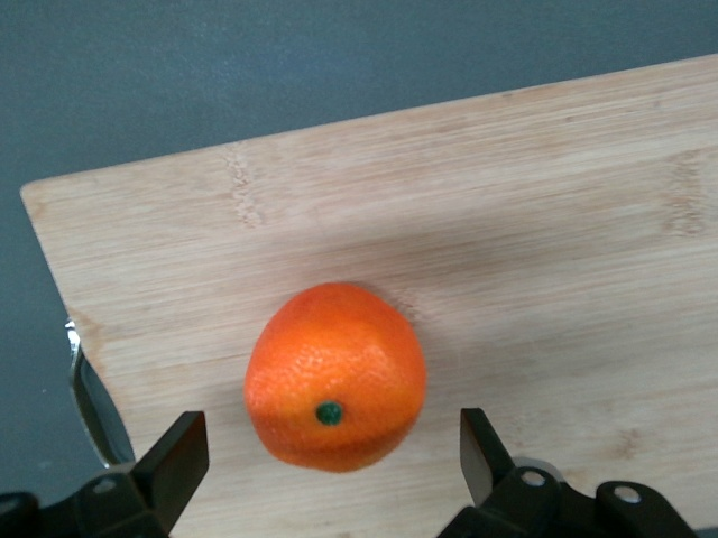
Operator: Looking at the picture, what's the actual width of the orange @ column 334, row 380?
A) 0.131 metres B) 0.066 metres
Robot: B) 0.066 metres
Operator: I want the one farther from the camera, the wooden cutting board @ column 536, row 223 or the orange @ column 334, row 380.
A) the wooden cutting board B) the orange
Robot: A) the wooden cutting board
